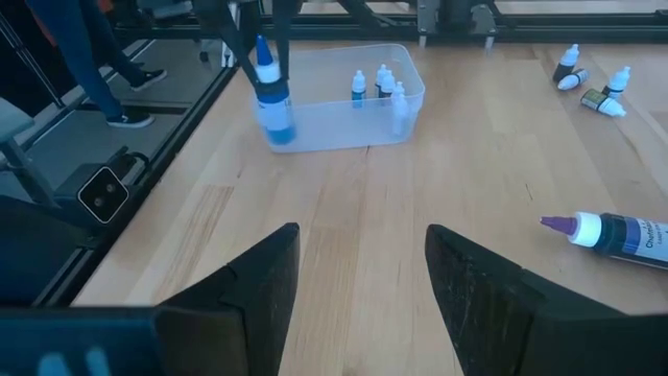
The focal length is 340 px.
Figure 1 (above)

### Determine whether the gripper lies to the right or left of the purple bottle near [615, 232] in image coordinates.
left

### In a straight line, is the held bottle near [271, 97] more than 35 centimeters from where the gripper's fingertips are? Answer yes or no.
no

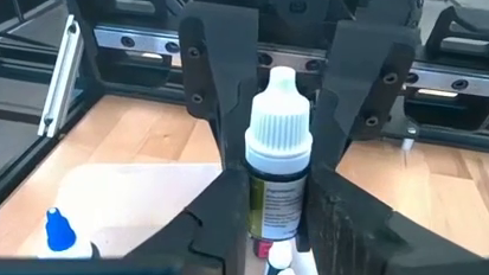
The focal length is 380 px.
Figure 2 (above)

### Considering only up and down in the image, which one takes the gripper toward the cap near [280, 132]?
up

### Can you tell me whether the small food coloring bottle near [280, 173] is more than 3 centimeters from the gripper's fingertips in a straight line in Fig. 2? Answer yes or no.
no

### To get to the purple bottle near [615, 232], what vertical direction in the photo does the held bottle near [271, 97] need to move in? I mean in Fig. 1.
down

